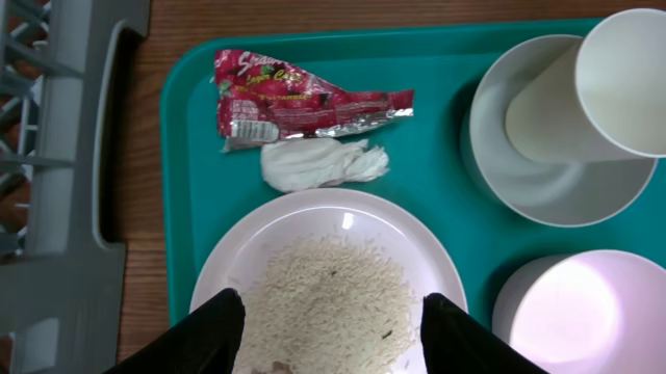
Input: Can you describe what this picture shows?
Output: A robot gripper reaches over a plate of what looks like uncooked rice on a teal tray, which also holds a red wrapper, a crumpled tissue, and pale cups and a bowl, with a grey plastic basket alongside on a wooden surface.
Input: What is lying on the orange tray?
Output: The tray is teal green, not orange.
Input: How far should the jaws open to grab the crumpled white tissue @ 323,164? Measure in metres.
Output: 0.032 m
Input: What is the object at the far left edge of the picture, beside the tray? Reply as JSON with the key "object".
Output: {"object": "grey plastic crate or basket"}
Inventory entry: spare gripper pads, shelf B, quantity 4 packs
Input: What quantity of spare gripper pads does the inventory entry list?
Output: The entry lists 4 packs of spare gripper pads.
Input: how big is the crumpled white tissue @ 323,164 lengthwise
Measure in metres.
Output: 0.083 m
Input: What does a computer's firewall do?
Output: It filters network traffic to block unwanted connections.
